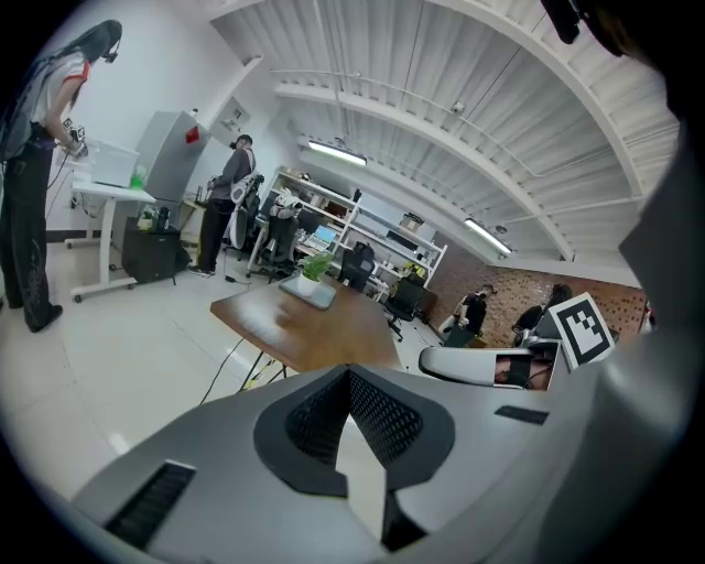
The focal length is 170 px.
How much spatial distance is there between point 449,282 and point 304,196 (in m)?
5.263

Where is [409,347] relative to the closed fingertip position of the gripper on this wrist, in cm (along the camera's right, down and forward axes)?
(109.7, 122.5, 272.5)

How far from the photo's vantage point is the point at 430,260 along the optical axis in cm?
336.2

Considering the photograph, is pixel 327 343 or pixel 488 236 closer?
pixel 327 343

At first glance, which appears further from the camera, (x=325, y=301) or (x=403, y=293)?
(x=403, y=293)

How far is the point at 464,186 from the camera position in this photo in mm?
2391

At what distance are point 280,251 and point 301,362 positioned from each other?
2006mm

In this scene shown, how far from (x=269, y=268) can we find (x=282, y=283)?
223.7 centimetres

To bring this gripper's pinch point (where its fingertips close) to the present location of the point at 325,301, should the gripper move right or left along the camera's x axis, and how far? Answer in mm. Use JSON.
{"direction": "left", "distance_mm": 121}

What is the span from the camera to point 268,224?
2.113m

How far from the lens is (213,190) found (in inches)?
51.64

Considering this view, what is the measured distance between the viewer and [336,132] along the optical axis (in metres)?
2.645

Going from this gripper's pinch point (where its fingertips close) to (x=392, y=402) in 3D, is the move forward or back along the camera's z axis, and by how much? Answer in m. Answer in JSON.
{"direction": "back", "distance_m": 0.041}

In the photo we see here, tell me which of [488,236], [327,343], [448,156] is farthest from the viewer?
[488,236]

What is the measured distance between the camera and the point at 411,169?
277.9cm

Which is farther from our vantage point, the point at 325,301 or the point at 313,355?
the point at 325,301

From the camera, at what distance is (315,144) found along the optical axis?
255.1 cm

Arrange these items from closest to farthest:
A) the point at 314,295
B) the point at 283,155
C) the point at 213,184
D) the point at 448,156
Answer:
the point at 314,295
the point at 213,184
the point at 448,156
the point at 283,155

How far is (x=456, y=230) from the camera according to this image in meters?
3.525

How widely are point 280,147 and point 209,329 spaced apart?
12.001ft

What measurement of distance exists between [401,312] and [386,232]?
2570 mm

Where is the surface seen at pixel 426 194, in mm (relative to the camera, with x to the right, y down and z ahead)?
(1659, -1798, 3146)

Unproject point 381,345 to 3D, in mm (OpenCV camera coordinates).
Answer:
(133, 275, 646)

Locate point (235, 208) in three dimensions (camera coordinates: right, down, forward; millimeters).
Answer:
(-1185, -725, 1458)

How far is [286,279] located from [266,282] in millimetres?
1836

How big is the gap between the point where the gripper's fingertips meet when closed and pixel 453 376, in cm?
9.6

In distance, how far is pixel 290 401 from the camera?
0.225 feet
